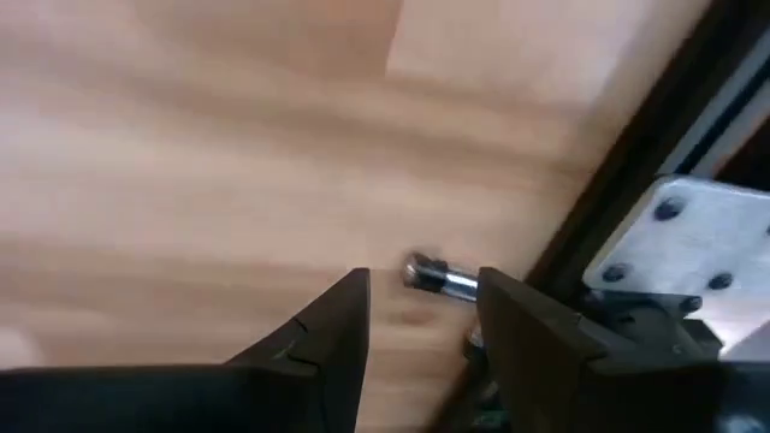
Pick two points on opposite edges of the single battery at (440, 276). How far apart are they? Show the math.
True size ≈ 1.4 cm
Edges: (437, 292), (445, 261)
Size in pixels = √((445 - 437)² + (292 - 261)²) = 32 px
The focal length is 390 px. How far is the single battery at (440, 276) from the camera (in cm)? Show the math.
Depth = focal length × true size / size in pixels = 390 × 1.4 / 32 = 17.1 cm
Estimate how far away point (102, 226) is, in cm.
13.2
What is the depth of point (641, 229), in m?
0.14
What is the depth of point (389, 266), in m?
0.16
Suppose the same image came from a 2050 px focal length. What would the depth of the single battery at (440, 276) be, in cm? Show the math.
Depth = focal length × true size / size in pixels = 2050 × 1.4 / 32 = 89.7 cm
